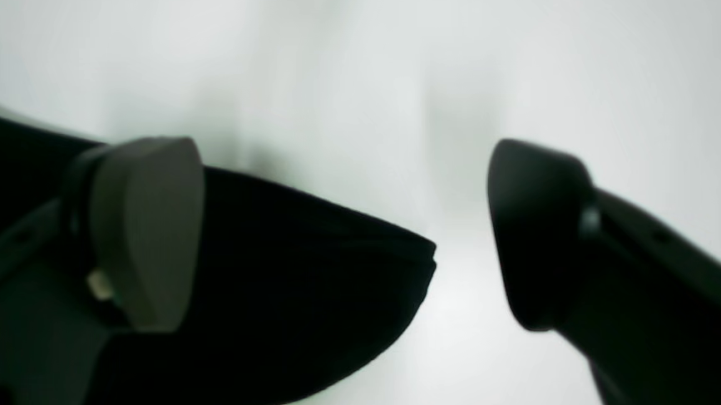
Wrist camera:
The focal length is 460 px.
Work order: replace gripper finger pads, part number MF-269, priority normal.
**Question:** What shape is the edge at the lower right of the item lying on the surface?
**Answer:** It is a smooth, rounded curve.

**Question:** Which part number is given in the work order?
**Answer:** MF-269

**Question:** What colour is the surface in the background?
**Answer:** It is white or very light grey.

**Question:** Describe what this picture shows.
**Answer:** Two dark gripper fingers, out of focus, are held over a pale surface with a flat, black item that looks like fabric lying on it at the left.

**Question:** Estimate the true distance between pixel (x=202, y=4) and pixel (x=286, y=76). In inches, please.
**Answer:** 2.0 in.

